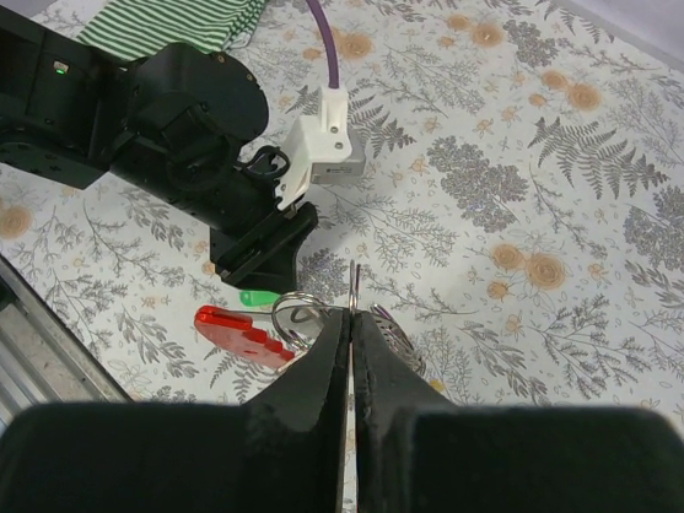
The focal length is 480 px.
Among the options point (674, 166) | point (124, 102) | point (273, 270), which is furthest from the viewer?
point (674, 166)

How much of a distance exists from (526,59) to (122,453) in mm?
670

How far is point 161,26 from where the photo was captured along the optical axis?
0.628 meters

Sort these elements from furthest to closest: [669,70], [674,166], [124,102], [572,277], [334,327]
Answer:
[669,70] > [674,166] > [572,277] > [124,102] > [334,327]

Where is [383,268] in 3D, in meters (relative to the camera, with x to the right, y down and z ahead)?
(0.044, 0.012, 0.499)

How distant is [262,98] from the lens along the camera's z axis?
0.311 m

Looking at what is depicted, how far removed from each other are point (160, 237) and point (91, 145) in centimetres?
23.9

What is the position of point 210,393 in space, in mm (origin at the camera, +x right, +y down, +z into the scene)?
(-125, 130, 460)

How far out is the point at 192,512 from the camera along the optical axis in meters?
0.030

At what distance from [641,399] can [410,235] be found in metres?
0.271

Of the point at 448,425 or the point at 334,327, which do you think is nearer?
the point at 448,425

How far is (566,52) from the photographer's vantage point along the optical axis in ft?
1.967

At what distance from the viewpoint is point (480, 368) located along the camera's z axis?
456 millimetres

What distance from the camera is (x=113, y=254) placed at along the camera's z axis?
0.519m

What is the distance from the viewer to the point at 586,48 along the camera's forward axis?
0.600 m

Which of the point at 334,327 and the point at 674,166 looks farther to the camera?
the point at 674,166

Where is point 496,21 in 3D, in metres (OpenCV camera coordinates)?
(0.204, -0.310, 0.624)

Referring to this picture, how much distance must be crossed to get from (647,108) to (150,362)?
62.8 cm

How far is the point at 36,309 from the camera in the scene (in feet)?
1.641

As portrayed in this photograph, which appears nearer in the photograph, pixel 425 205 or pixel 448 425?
pixel 448 425

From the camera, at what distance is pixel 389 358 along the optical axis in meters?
0.101

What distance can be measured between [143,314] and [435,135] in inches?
14.80

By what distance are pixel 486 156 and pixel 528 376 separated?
0.248m
